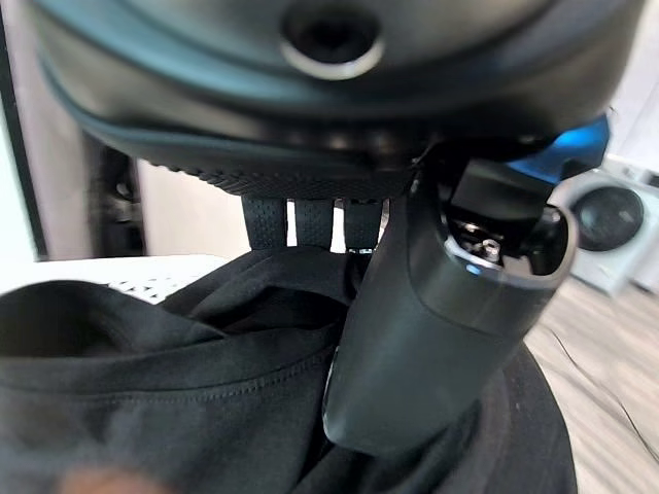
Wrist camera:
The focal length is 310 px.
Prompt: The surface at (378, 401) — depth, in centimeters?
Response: 9.2 centimeters

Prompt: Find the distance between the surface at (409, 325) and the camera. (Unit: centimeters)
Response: 7.2 centimeters

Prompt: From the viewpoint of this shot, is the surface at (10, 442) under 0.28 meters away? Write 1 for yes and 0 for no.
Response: 1

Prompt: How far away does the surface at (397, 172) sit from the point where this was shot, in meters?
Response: 0.075 meters

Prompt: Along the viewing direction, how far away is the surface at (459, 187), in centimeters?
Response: 6.3 centimeters

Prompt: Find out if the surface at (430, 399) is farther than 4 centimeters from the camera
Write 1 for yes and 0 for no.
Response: 1

